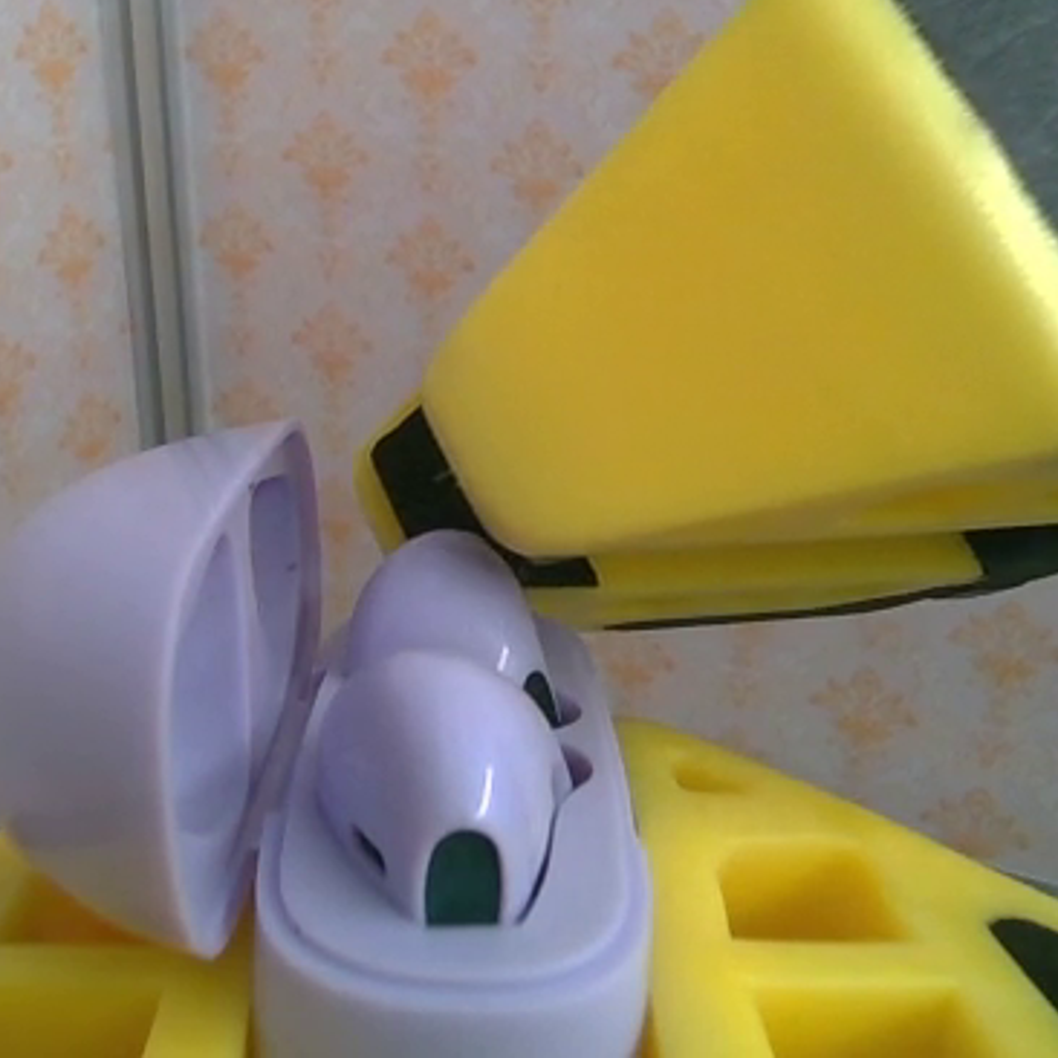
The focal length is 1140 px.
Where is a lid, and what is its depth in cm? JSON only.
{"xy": [143, 683], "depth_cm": 5.1}
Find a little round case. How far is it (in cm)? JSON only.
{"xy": [446, 987], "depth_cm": 5.0}
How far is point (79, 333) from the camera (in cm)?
74.2
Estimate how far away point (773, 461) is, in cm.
6.7
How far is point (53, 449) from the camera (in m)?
0.737
